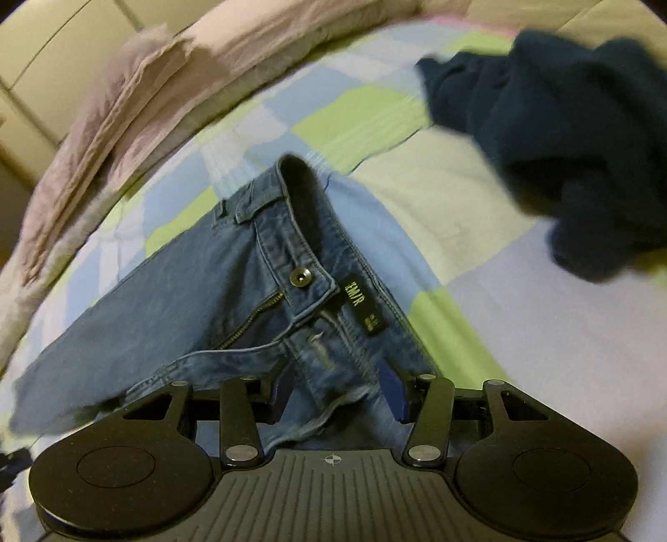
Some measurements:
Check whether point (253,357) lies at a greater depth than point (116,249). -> No
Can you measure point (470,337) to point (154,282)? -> Close to 34.9cm.
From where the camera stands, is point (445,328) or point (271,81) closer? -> Point (445,328) is closer.
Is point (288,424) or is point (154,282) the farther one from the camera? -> Point (154,282) sits farther back.
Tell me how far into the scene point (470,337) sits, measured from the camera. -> About 18.6cm.
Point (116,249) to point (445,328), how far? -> About 53.4cm apart.
